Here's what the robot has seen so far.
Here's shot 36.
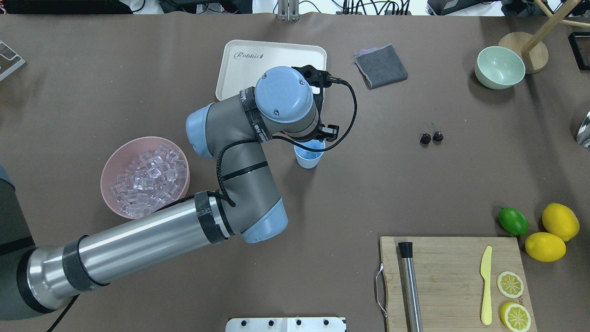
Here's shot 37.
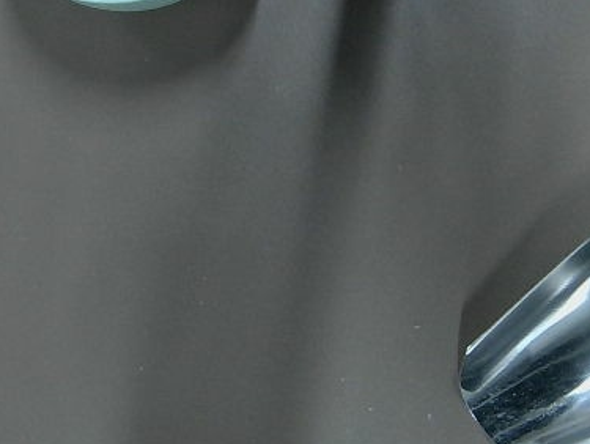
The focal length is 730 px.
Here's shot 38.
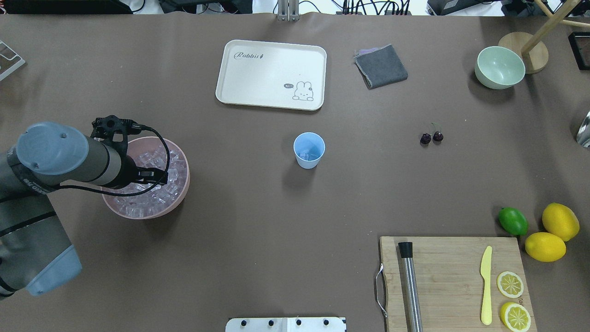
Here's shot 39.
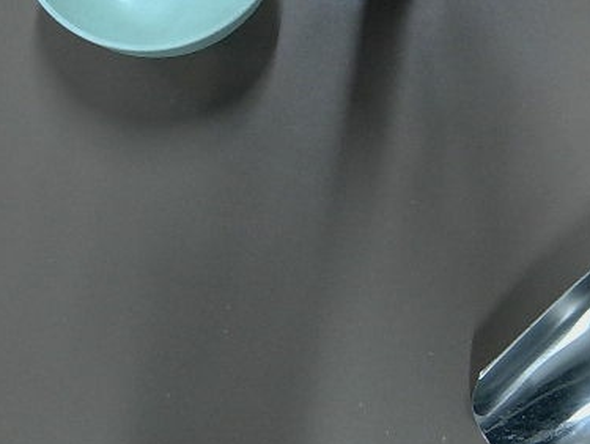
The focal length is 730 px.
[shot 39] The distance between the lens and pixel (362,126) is 38.4cm.
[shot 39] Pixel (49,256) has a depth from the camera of 38.5cm.
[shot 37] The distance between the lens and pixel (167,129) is 36.4cm.
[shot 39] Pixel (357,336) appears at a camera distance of 37.3cm.
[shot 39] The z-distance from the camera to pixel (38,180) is 38.9cm.
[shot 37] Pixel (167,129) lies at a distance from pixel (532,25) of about 18.7cm.
